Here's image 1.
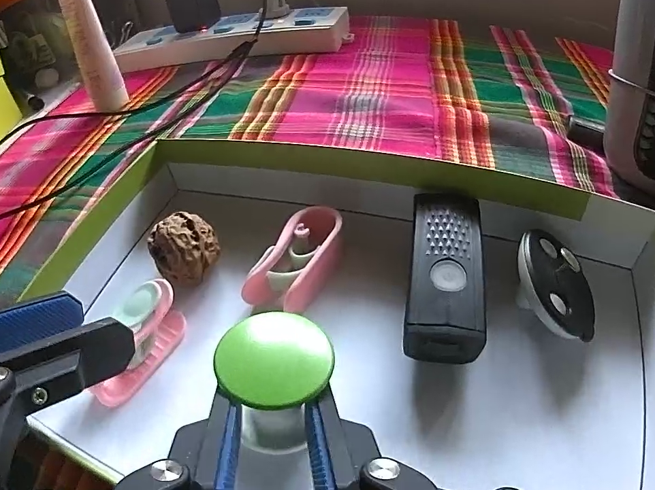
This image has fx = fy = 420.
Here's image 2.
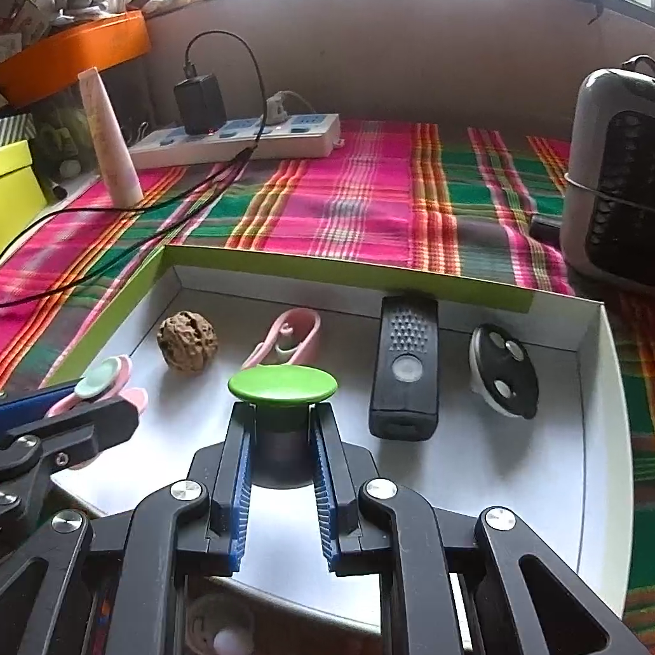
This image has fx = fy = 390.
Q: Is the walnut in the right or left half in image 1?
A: left
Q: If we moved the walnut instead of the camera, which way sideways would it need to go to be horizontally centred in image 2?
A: right
